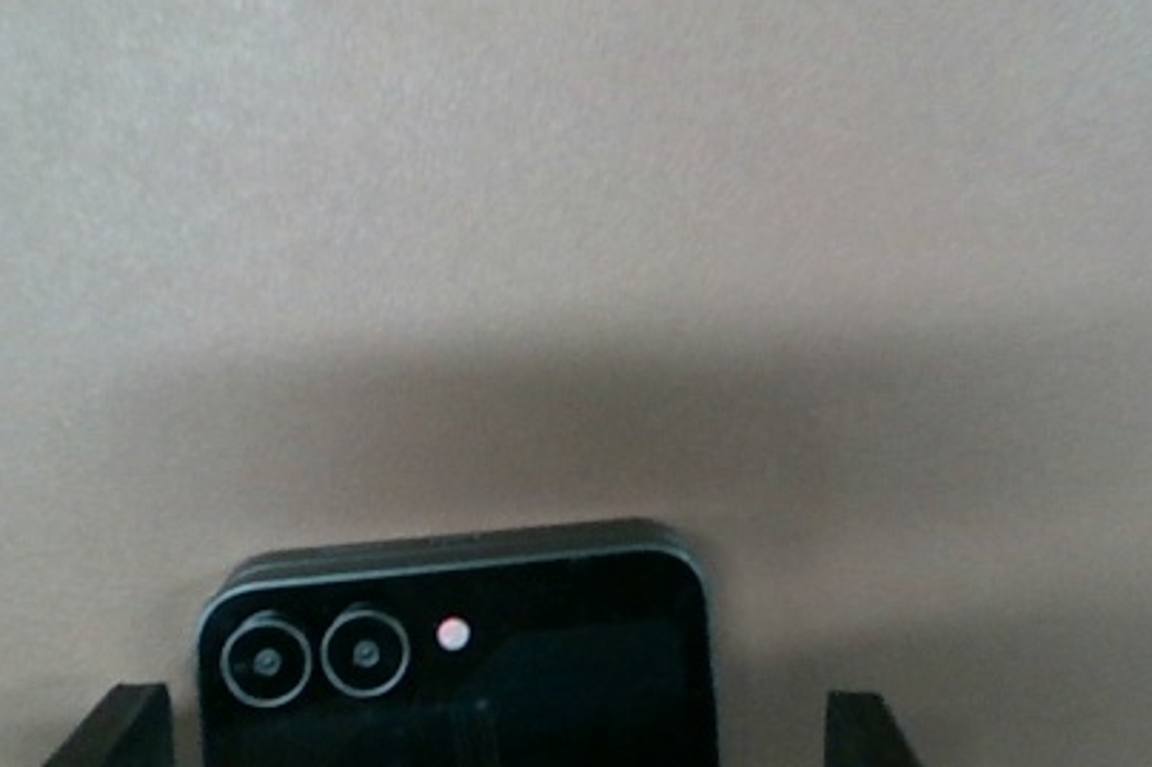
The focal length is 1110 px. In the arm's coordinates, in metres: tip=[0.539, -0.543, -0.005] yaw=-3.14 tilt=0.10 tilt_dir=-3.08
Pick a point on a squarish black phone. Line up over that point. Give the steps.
Squarish black phone: pixel (469, 757)
Spot straight below the gripper: (501, 715)
Gap right in the image: about -0.005 m
Gap up in the image: about 0.002 m
Image right, in the arm's axes = (cos(yaw), sin(yaw)) = (cos(-3.14), sin(-3.14)) = (-1.000, -0.002)
Image up, in the arm's axes = (-sin(yaw), cos(yaw)) = (0.002, -1.000)
Move = gap right * image right + gap up * image up = -0.005 * (-1.000, -0.002) + 0.002 * (0.002, -1.000) = (0.005, -0.002) m
New position = tip + move = (0.539, -0.543) + (0.005, -0.002) = (0.544, -0.545) m
Length of the move = sqrt(0.005^2 + (-0.002)^2) = 0.005 m
Lined up to begin with (within 0.02 m)? 0.005 < 0.02, so yes
